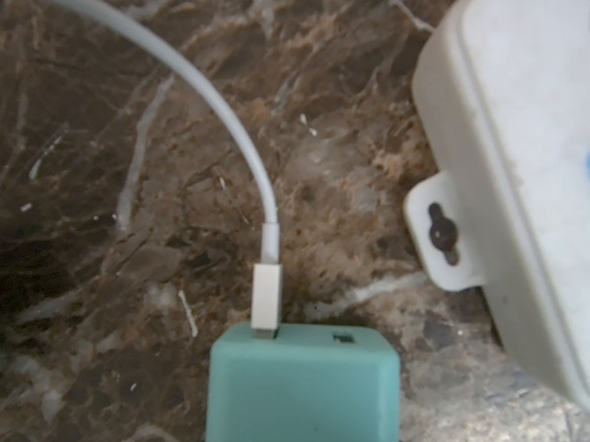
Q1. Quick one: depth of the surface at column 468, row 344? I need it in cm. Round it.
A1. ~9 cm

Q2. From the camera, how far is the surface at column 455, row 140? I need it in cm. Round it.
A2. ~8 cm

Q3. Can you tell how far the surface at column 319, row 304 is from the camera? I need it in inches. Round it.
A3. ~4 in

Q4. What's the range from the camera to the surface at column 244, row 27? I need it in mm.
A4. ~100 mm

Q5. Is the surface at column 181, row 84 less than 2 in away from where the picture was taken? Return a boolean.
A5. False

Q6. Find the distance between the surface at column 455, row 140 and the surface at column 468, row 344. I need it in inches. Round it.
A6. ~2 in

